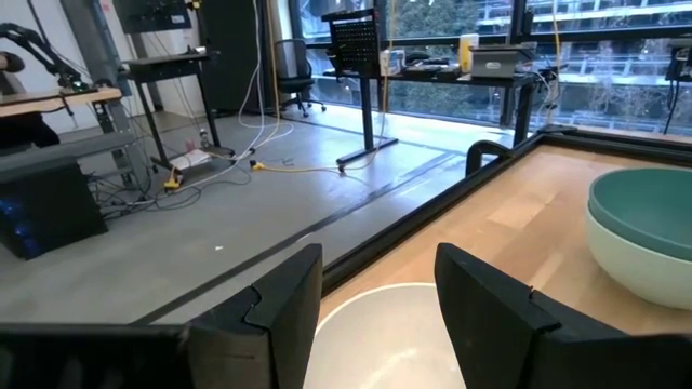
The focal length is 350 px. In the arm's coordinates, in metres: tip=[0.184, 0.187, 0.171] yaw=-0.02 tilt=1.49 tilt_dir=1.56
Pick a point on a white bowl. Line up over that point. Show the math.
White bowl: at (652, 273)
Spot straight below the gripper: below the picture
Offset right in the picture ≈ 0.236 m
Offset up in the picture ≈ 0.149 m
Picture right, in the arm's axes = (cos(yaw), sin(yaw)) = (cos(-0.02), sin(-0.02)) = (1.000, -0.020)
Picture up, in the arm's axes = (-sin(yaw), cos(yaw)) = (0.020, 1.000)
Move = offset right × picture right + offset up × picture up = 0.236 × (1.000, -0.020) + 0.149 × (0.020, 1.000) = (0.239, 0.144) m
New position = tip + move = (0.184, 0.187) + (0.239, 0.144) = (0.423, 0.331) m
Distance to move = √(0.239² + 0.144²) = 0.279 m
Lined up before the move (within 0.02 m)? 0.279 ≥ 0.02, so no
